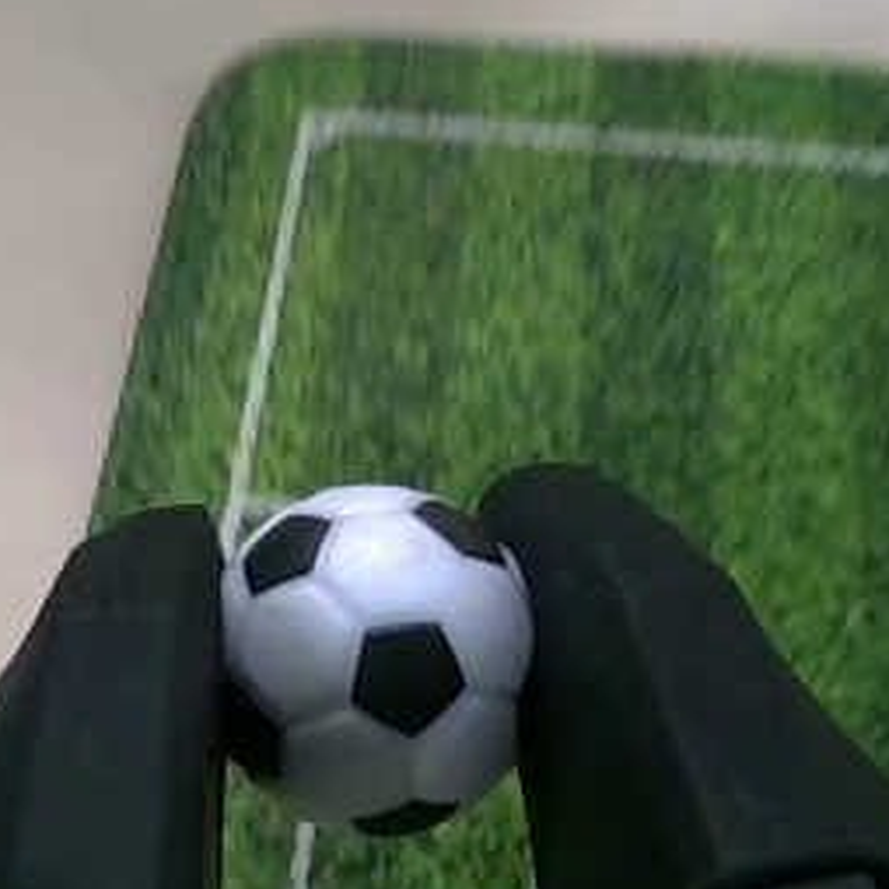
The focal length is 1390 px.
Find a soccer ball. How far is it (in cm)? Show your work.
Position in the image: (372, 603)
Edge pixels: (377, 488), (377, 834)
Size in pixels = 834 − 488 = 346 px
Real size ≈ 2.1 cm
Depth = focal length × real size ÷ size in pixels = 1390 × 2.1 ÷ 346 = 8.4 cm
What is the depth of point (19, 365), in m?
0.138
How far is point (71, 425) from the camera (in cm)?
13.4
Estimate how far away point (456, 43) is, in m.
0.158
